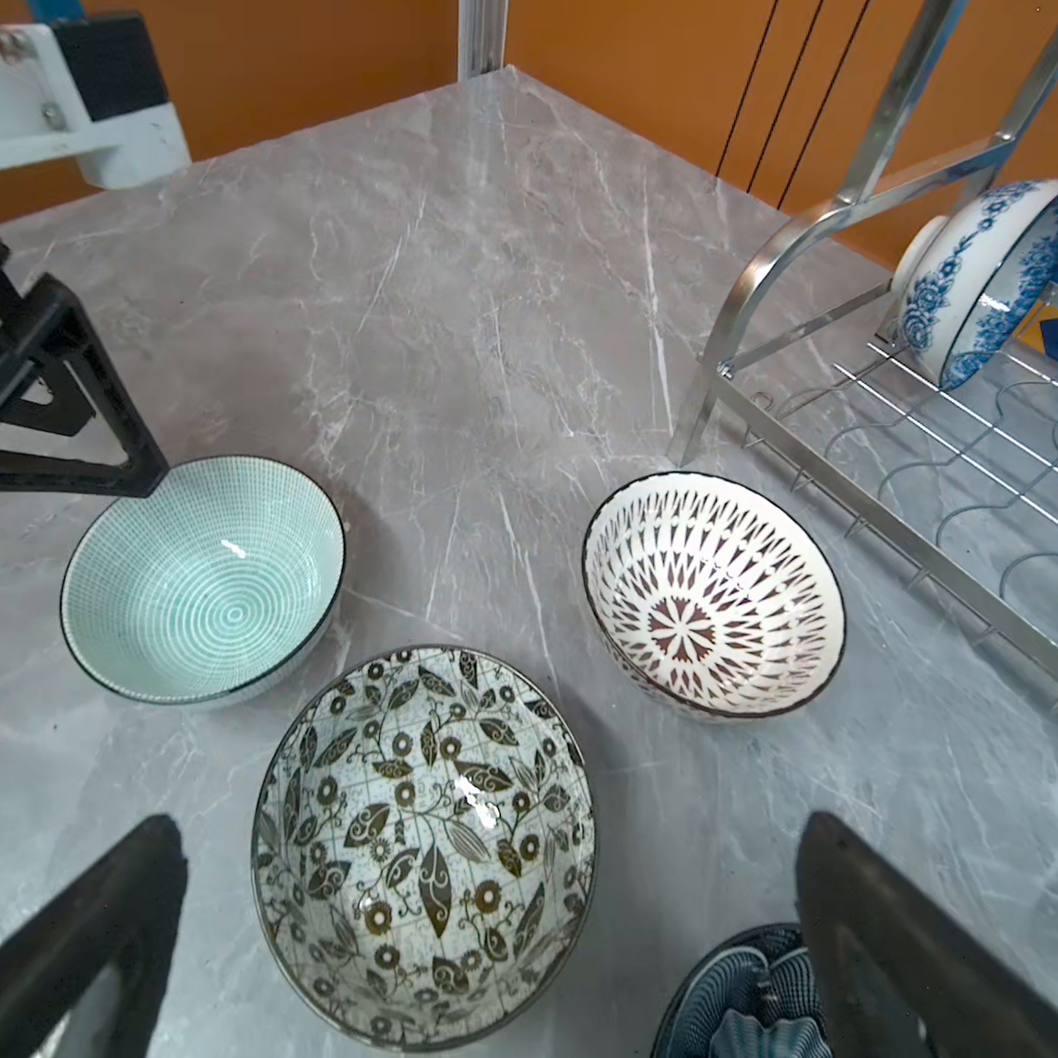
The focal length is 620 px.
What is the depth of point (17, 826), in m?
0.253
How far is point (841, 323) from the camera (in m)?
0.500
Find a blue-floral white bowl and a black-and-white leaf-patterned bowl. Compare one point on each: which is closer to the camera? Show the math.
Blue-floral white bowl: pixel (985, 267), depth ≈ 32.9 cm
Black-and-white leaf-patterned bowl: pixel (426, 809), depth ≈ 26.2 cm
Depths: 26.2 < 32.9
Answer: black-and-white leaf-patterned bowl
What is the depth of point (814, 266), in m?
0.545
